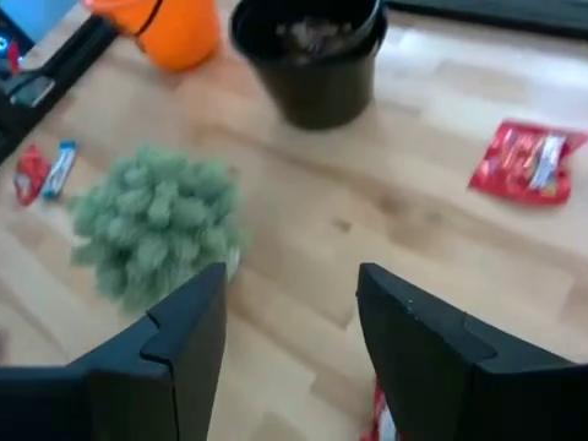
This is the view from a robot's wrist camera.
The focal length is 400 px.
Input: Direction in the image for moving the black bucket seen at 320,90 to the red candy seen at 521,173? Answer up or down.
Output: Down
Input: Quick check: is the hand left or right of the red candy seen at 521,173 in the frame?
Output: Left
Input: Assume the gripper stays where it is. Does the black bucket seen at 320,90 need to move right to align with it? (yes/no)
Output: No
